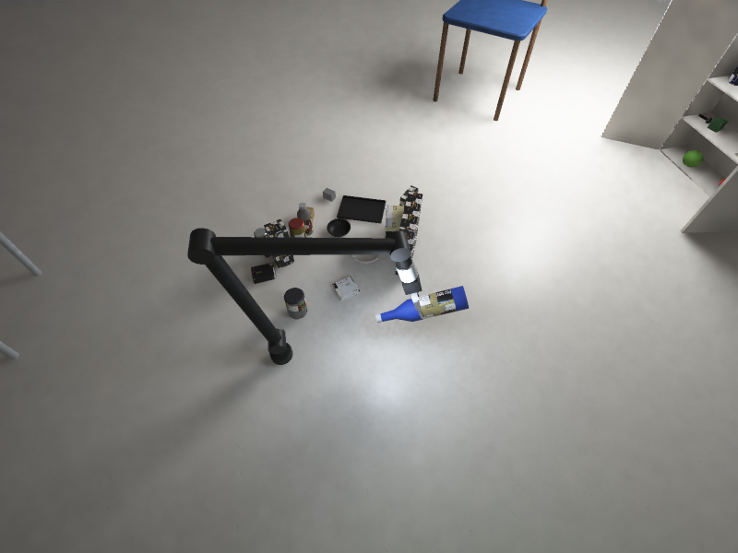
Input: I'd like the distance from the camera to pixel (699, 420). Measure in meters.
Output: Close to 1.35m.
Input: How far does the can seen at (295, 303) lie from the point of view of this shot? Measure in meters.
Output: About 1.49m.
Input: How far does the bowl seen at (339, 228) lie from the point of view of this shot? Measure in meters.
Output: Close to 1.85m.
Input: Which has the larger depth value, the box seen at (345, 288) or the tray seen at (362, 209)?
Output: My answer is the tray.
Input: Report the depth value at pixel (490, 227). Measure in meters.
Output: Somewhere near 1.86m.
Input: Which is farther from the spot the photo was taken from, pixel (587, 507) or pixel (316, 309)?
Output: Pixel (316, 309) is further away.
